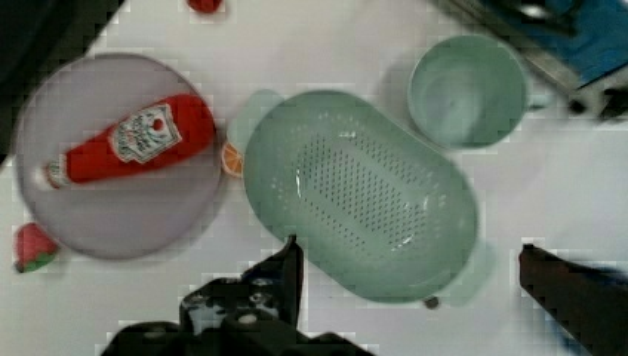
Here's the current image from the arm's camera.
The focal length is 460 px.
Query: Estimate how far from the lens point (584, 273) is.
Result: 13.4 cm
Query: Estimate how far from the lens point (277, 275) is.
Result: 12.7 cm
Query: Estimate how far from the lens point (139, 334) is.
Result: 9.6 cm
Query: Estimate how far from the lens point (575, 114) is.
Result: 56.5 cm
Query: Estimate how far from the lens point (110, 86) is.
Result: 53.2 cm
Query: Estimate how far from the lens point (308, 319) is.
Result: 54.4 cm
